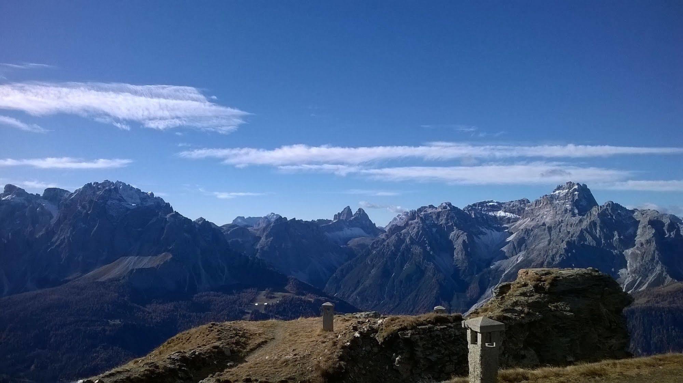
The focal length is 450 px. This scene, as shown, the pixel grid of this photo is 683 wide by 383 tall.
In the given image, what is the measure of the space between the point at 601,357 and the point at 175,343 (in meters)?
40.0

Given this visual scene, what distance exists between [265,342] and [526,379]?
2522cm

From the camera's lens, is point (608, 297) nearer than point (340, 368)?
No

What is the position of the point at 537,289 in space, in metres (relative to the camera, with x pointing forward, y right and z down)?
(41.28, 17.79, 8.93)

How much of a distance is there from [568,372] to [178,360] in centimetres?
2811

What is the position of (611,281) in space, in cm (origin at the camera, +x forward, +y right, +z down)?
(4184, 2483, 833)

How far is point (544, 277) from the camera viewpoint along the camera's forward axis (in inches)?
1674

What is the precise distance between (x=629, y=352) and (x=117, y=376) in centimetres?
4111

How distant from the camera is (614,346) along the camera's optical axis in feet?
125

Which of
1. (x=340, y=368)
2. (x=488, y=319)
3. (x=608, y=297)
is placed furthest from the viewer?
(x=608, y=297)

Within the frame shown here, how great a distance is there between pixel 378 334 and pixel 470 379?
12939 millimetres

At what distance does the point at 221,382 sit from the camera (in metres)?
32.9

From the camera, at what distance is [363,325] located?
39.8 m

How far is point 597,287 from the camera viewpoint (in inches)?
1609

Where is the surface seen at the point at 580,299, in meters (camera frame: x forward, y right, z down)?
(39.72, 20.88, 9.46)

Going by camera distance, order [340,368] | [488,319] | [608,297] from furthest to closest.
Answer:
[608,297] → [340,368] → [488,319]

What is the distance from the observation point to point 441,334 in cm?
3684

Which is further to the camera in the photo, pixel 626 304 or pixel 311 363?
pixel 626 304

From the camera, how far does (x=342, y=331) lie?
39531 mm

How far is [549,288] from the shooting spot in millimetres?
40719

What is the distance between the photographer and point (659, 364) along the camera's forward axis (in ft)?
92.5

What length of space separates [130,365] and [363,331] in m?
20.1

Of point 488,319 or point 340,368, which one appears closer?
point 488,319
